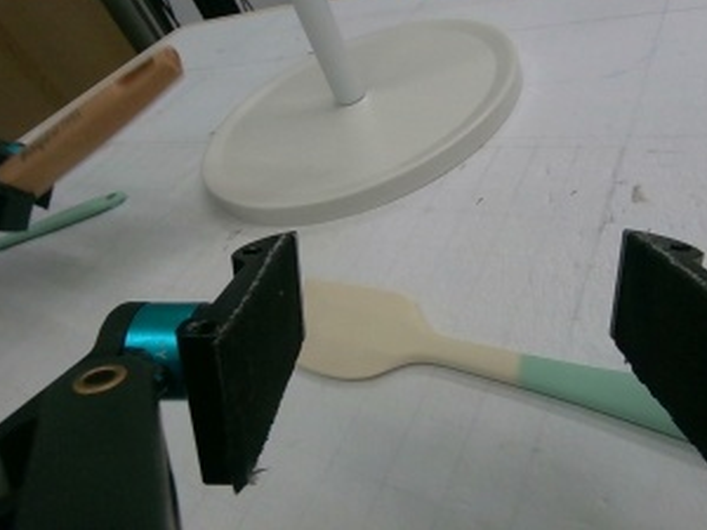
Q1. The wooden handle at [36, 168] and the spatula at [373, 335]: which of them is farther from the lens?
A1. The wooden handle is further.

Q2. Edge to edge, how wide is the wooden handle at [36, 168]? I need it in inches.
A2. Around 0.7 inches, I'd say.

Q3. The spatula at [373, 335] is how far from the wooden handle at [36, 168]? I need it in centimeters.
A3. About 17.5 centimeters apart.

